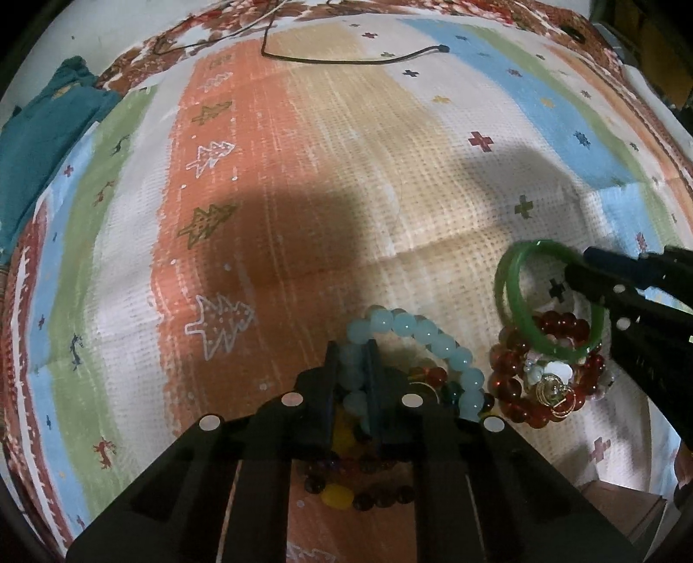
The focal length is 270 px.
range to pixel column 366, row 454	10.1 cm
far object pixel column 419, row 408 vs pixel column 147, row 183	pixel column 147, row 183
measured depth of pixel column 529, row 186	14.0 cm
